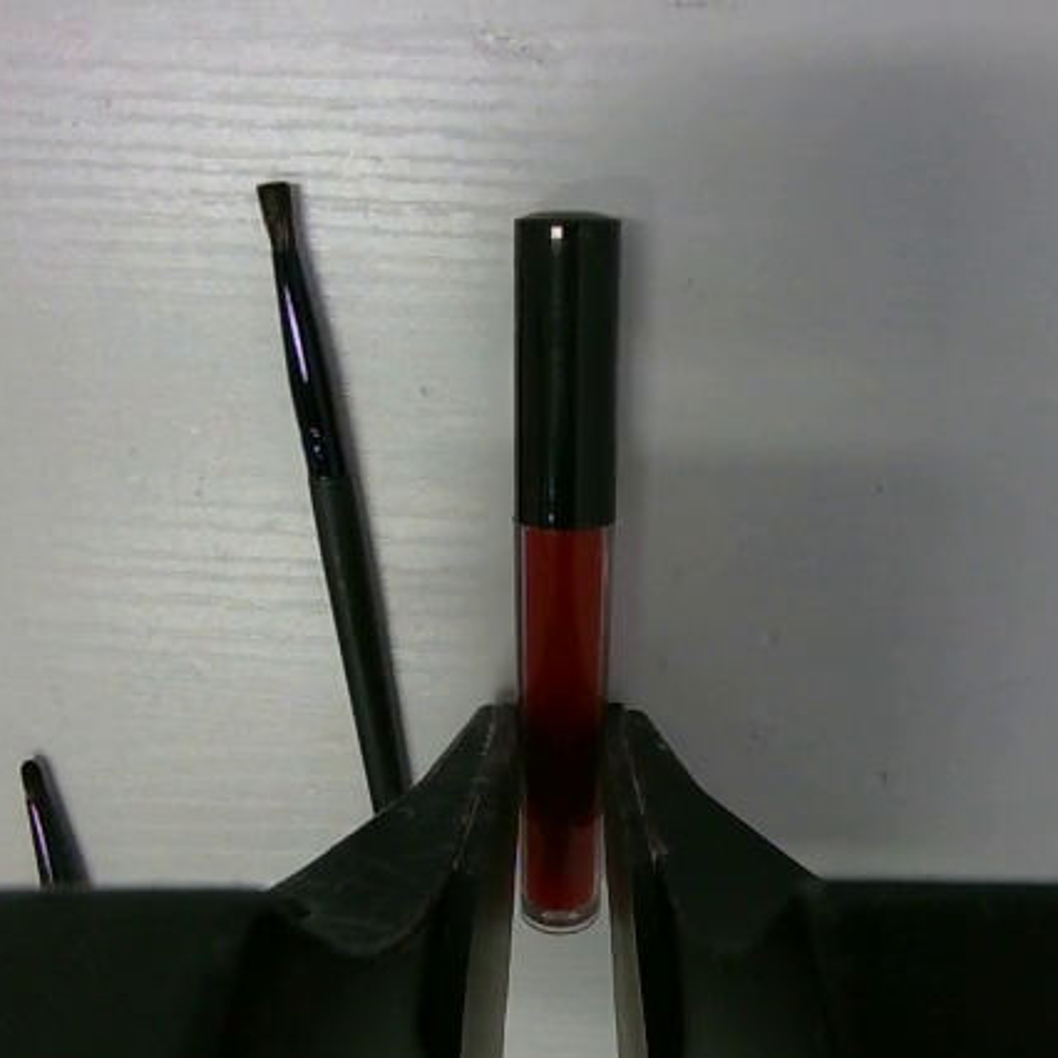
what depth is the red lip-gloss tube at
11 centimeters.

